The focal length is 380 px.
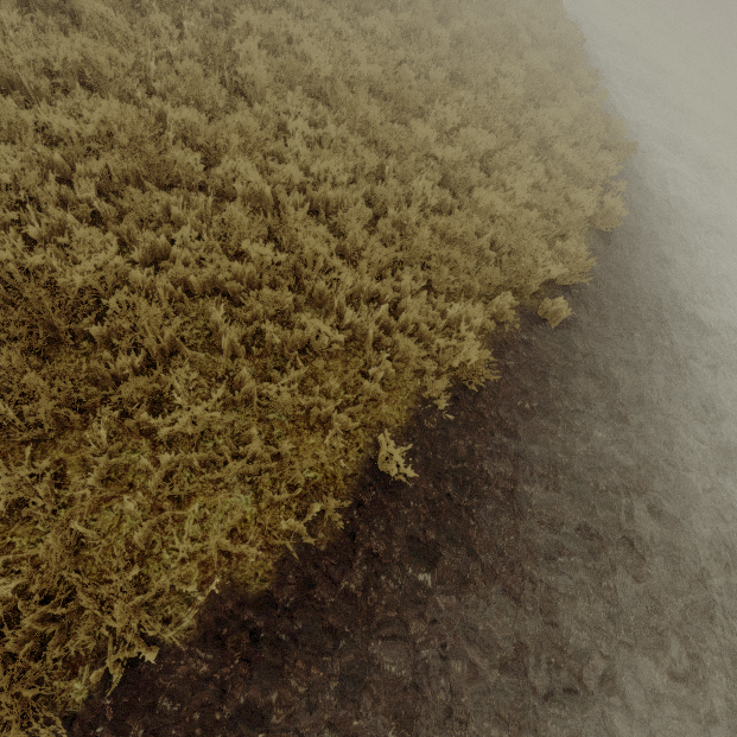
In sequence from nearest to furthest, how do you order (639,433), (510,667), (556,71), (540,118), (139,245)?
(510,667), (139,245), (639,433), (540,118), (556,71)

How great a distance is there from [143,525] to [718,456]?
8.22 metres

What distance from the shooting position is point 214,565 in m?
3.27

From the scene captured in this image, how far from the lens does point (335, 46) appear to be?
315 inches

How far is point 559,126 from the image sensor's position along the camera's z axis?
1011cm

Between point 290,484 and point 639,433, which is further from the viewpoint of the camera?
point 639,433

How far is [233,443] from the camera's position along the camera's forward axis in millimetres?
3821

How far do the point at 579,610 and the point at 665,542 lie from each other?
184 centimetres

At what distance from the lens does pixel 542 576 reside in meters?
4.25

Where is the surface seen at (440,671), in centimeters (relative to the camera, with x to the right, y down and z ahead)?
(66, 279, 347)

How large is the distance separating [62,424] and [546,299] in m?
6.56

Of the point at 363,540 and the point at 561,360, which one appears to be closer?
the point at 363,540

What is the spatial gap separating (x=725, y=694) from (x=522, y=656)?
8.79 ft

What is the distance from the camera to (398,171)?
21.8 ft

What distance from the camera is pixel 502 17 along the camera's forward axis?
43.2 feet

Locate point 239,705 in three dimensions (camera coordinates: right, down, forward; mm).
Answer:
(-1005, 2611, 2903)

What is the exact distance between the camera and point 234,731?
2824mm

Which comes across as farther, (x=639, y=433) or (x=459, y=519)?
(x=639, y=433)

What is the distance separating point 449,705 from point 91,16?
9.92 m

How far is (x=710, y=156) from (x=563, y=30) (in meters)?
7.57

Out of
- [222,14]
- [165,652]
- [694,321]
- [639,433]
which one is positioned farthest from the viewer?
[694,321]

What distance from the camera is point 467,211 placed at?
6.71 m

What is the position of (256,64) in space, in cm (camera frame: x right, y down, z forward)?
(-187, -508, 640)
